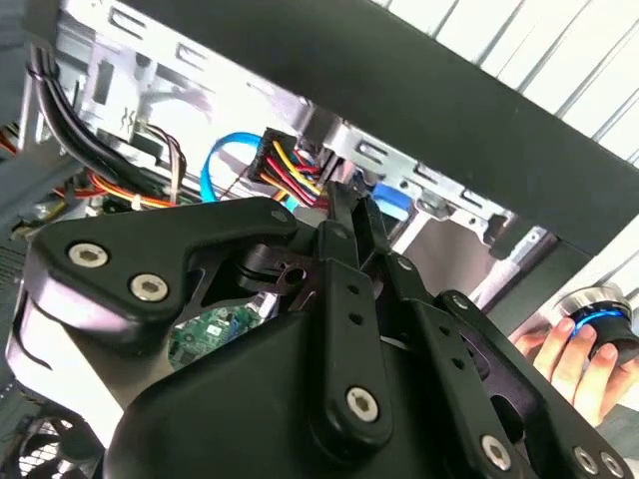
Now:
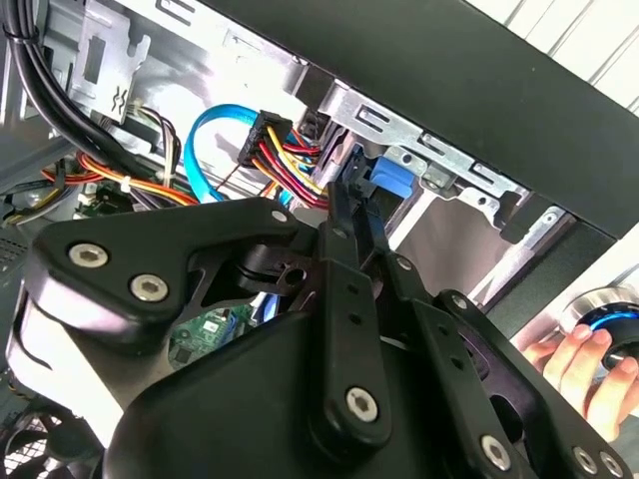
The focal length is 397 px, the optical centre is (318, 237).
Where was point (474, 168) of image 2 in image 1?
[465, 194]
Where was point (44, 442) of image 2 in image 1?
[56, 445]
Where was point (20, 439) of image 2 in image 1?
[33, 443]
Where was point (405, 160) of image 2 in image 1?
[402, 186]
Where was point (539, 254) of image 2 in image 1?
[525, 269]
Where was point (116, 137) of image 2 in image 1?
[122, 152]
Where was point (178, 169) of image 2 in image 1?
[184, 182]
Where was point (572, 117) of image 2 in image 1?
[551, 150]
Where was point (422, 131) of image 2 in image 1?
[417, 163]
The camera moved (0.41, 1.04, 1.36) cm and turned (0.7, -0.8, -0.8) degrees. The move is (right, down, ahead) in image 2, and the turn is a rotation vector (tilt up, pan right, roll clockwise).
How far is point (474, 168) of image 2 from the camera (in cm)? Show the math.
In image 1: (465, 194)
Lens distortion: small
Corrected for the turn = (465, 194) rotated by (-0.7, 0.8, 0.8) degrees = (472, 201)
Shift in y = 201 - 168 = 33 px
Pixels from centre = 201 - 237 = -36 px
Depth = (focal length * move down - pixels from centre * move ahead) / shift = (397 * 1.04 - (-36) * 1.36) / 33 = (412.88 - (-48.96)) / 33 = 461.84 / 33 = 14.0 cm
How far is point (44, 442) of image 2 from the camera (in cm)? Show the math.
In image 1: (56, 445)
Lens distortion: small
Corrected for the turn = (56, 445) rotated by (-0.7, 0.8, 0.8) degrees = (59, 446)
Shift in x = 59 - 44 = 15 px
Pixels from centre = 59 - 318 = -259 px
Depth = (focal length * move right - pixels from centre * move ahead) / shift = (397 * 0.41 - (-259) * 1.36) / 15 = (162.77 - (-352.24)) / 15 = 515.01 / 15 = 34.3 cm
